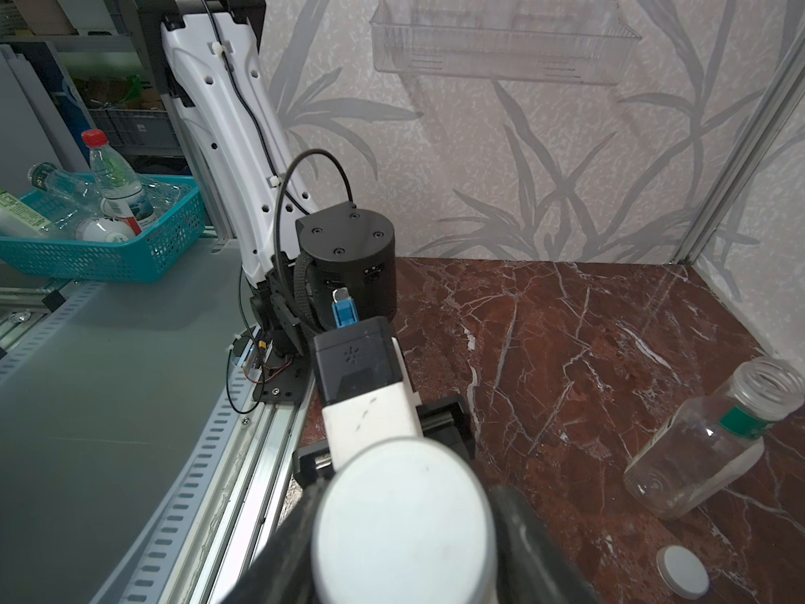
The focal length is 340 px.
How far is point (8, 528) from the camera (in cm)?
37.3
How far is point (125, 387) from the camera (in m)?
0.499
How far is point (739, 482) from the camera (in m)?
0.404
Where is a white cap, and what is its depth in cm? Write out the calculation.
Position in the image: (404, 544)
Endpoints: (315, 520), (492, 520)
Size in the image = 492 - 315 = 177 px
Physical size ≈ 3.8 cm
Distance = focal length · physical size / size in the image = 340 · 3.8 / 177 = 7.3 cm
